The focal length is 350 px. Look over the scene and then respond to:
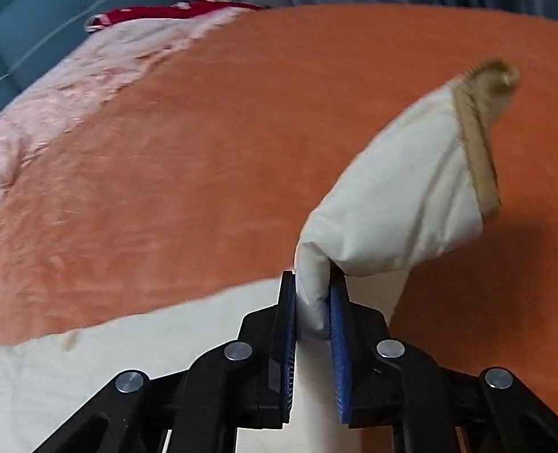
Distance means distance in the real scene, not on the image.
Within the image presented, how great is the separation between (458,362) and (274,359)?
6.32 inches

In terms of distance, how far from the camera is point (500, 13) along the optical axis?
470 mm

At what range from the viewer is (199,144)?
0.521 metres

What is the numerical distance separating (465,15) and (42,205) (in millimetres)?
962

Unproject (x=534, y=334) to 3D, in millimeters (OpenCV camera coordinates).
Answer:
(159, 73, 173)

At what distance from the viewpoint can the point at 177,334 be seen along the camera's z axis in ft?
0.898

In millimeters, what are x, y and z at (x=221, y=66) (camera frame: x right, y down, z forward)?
(-140, -367, 754)

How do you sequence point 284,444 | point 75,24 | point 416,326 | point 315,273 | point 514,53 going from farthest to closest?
point 75,24 > point 514,53 > point 416,326 > point 284,444 > point 315,273

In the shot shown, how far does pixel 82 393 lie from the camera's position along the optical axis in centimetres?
24.9

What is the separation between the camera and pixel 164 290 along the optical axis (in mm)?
341

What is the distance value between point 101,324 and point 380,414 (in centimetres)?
32.0

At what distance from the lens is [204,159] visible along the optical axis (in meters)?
0.484

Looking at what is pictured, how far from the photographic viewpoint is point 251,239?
1.117 feet

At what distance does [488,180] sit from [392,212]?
0.038 metres

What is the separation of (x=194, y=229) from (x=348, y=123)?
0.709ft

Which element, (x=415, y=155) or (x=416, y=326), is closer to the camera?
(x=415, y=155)

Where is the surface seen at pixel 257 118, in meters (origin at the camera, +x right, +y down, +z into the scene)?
(-0.034, -0.158, 0.501)

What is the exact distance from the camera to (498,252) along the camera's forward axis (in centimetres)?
22.1

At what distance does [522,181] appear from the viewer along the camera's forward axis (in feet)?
0.810

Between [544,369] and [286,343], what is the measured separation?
0.590ft

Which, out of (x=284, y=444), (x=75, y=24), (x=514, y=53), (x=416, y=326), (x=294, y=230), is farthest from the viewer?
(x=75, y=24)

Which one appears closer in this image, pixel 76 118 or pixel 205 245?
pixel 205 245
